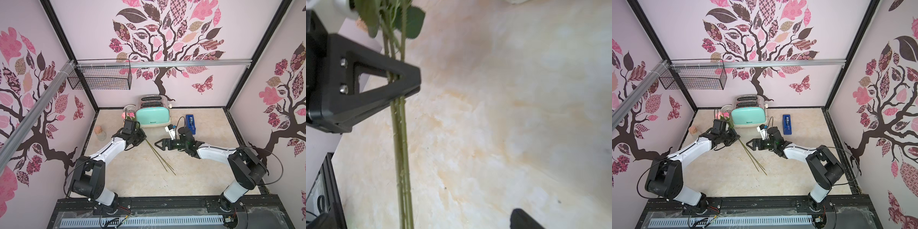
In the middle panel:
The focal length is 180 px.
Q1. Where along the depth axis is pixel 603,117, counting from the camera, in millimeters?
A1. 184 millimeters.

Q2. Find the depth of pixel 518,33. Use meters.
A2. Somewhere near 0.261 meters.

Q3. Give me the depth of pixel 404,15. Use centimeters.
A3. Roughly 17.5 centimeters from the viewpoint.

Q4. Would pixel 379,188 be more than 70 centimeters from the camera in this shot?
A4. no

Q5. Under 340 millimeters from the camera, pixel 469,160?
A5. yes

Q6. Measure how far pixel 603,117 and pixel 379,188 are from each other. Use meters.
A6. About 0.340 meters, straight-line.

